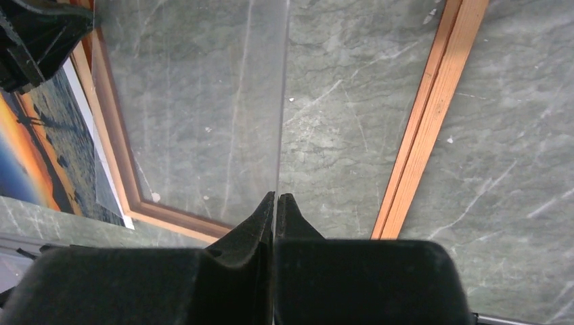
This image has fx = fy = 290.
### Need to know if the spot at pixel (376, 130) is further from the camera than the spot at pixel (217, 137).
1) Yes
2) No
2

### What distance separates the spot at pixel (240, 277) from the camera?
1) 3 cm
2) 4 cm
2

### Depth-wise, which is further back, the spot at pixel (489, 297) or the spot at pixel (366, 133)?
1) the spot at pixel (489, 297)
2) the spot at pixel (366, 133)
1

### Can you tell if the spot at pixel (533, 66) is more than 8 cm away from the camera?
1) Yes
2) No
1

